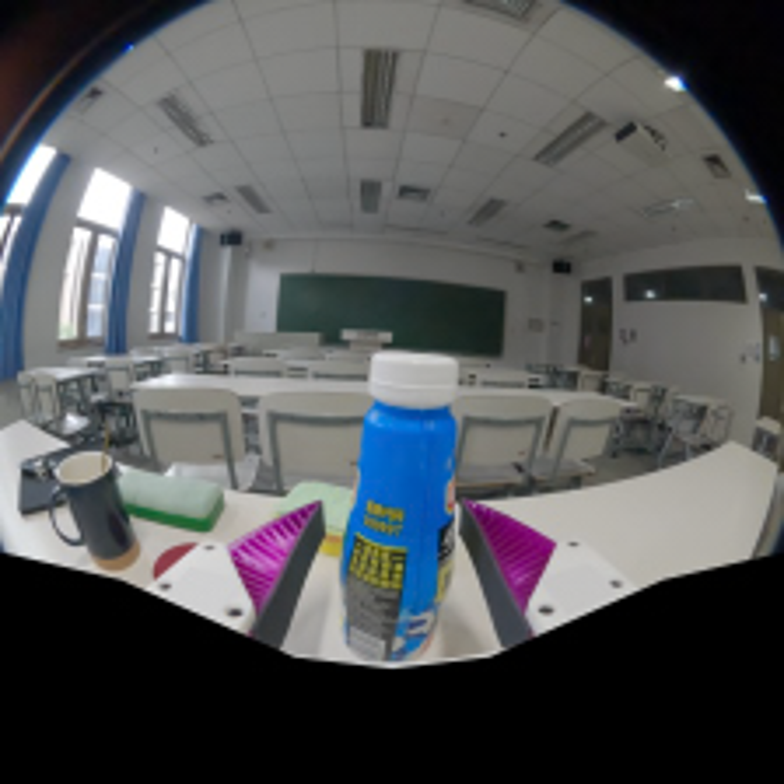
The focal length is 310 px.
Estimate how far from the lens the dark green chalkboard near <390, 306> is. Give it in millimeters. The dark green chalkboard near <390, 306> sits about 5725 millimeters away.
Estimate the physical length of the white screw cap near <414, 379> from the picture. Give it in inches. It comes to about 1.3 inches.
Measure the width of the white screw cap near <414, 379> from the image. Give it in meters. Around 0.020 meters, I'd say.
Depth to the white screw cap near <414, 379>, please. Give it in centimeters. Looks like 11.7 centimeters.
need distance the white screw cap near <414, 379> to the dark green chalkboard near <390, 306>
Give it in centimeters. Around 583.6 centimeters, point to point.
